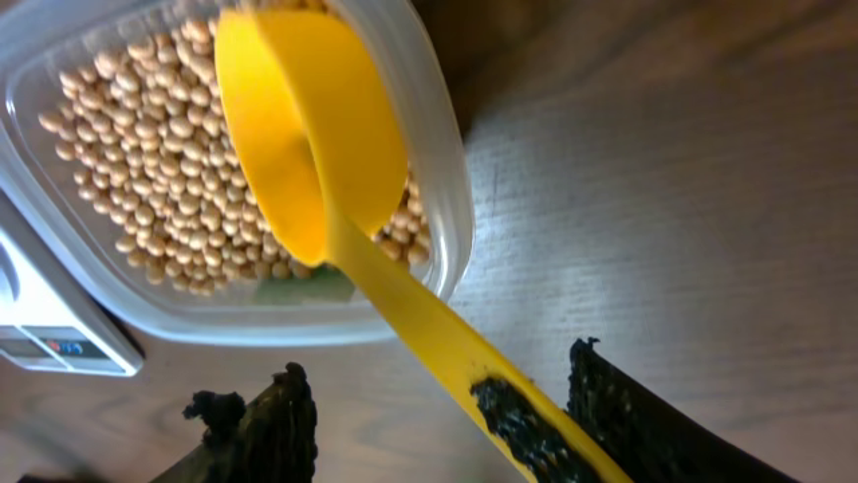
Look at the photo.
How far forward is the scale seen at 60,336, measured from the fingertips along where the gripper points in m? Leave out the unit.
=> 0.189
How far forward is the bright yellow scoop seen at 299,173, measured from the fingertips along where the gripper points in m? Leave out the unit.
=> 0.058
Could you tell me how far to the left or right the bright yellow scoop seen at 299,173 is from the fingers in m? Leave out the unit. Positive means right.
=> -0.039
Which way is the scale seen at 60,336, left or right of the gripper jaws?
=> left
